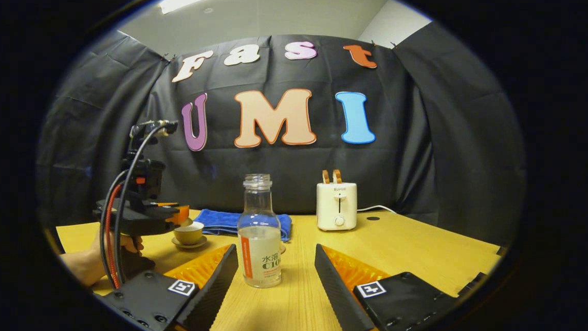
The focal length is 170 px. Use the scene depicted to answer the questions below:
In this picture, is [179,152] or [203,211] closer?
[203,211]

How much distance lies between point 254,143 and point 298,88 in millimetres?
380

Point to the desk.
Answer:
(415, 254)

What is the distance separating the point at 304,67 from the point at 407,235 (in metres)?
0.965

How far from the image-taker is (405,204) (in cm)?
66.6

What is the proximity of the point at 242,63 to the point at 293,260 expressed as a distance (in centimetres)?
109.7

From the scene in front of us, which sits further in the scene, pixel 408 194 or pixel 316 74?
pixel 316 74

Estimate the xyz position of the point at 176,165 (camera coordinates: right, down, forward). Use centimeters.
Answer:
(-63.7, -1.0, 72.3)

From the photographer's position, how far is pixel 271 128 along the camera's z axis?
0.699m

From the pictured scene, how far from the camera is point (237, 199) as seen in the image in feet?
2.386

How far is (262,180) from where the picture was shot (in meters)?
0.209

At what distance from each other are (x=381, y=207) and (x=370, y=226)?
0.265 metres

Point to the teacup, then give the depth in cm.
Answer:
[188, 235], 27.7 cm

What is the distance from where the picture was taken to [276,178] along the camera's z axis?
70.8 cm

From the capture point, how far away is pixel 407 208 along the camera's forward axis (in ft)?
2.181

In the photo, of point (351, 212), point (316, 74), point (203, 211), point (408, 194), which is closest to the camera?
point (351, 212)

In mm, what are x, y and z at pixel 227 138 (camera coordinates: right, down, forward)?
(-311, -151, 715)

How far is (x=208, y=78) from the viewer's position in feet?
2.504

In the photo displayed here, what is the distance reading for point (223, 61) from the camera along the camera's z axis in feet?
2.568
